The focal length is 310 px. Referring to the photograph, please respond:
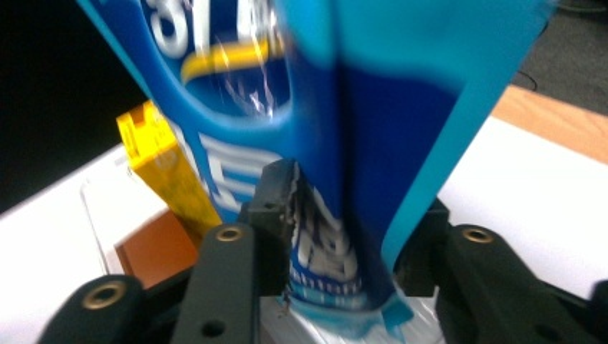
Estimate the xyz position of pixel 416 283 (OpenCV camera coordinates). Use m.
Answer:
(0.029, 0.029, 0.080)

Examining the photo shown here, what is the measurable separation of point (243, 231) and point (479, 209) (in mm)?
236

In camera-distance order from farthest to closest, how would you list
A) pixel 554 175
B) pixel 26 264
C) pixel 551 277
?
pixel 26 264 → pixel 554 175 → pixel 551 277

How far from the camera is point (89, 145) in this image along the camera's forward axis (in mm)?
1059

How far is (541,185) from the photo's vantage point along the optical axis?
25.0 centimetres

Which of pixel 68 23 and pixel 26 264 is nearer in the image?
pixel 26 264

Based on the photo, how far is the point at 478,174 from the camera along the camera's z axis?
26.9 cm

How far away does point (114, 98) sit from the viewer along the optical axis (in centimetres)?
102.6

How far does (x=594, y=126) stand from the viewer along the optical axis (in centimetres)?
29.5

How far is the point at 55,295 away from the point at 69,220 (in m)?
0.090

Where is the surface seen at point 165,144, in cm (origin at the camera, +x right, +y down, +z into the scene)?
(-9.2, -1.8, 20.7)

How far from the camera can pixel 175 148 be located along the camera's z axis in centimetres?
21.0

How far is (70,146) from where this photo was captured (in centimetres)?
102.7

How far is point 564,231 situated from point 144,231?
0.309 metres

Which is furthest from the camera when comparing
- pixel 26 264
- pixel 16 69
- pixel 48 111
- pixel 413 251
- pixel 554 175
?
pixel 48 111

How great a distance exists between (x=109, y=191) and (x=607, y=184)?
0.474m

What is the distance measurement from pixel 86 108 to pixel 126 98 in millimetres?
122

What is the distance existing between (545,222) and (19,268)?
481mm

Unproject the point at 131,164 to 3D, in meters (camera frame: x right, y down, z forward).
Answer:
(-0.112, -0.005, 0.202)

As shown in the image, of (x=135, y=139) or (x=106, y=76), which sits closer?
(x=135, y=139)

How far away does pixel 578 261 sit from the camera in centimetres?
21.0

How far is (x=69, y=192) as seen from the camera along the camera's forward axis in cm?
37.4

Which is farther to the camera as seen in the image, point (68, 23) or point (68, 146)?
point (68, 146)
